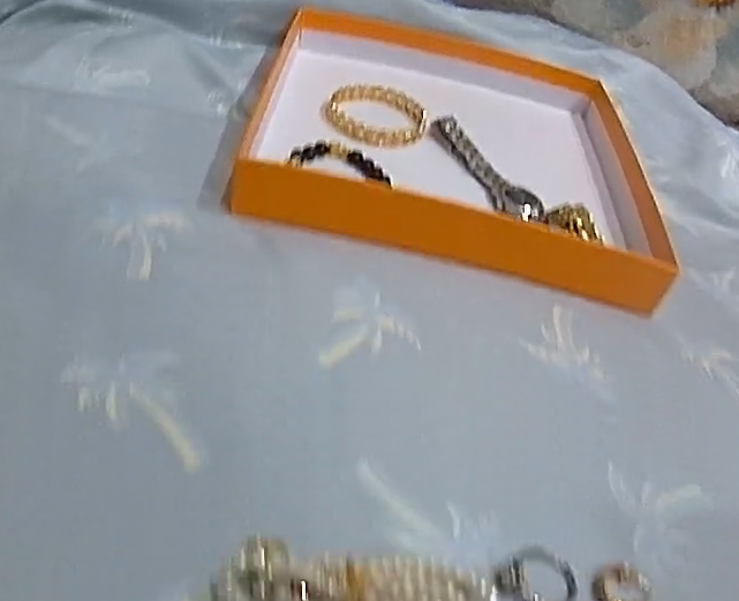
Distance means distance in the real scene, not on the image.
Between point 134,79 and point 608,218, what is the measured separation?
0.921ft

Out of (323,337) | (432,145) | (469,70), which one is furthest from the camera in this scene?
(469,70)

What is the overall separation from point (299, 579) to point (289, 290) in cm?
13.5

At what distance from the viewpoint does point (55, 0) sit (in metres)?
0.453

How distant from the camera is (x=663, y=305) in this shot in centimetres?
33.9

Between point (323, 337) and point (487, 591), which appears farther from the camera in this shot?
point (323, 337)

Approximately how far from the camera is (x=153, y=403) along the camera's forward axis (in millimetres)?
204

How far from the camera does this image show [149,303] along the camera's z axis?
24.3cm

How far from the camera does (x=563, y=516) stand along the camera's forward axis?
206 mm

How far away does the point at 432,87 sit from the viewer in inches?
17.80

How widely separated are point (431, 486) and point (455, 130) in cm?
24.8

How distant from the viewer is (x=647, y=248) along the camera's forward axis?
344 millimetres

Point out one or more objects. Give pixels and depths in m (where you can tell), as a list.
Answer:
- silver watch (485, 166): 0.383 m
- black bead bracelet (345, 157)
- silver ring (541, 581)
- orange tray (443, 232): 0.308 m

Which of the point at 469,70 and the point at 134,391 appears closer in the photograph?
the point at 134,391

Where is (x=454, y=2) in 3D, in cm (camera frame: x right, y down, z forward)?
(6.9, -23.3, 51.6)

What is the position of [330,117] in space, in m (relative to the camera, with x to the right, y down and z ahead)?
(-0.020, -0.104, 0.392)

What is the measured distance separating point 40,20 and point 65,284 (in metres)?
0.317

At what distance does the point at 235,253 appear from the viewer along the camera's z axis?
0.282 metres
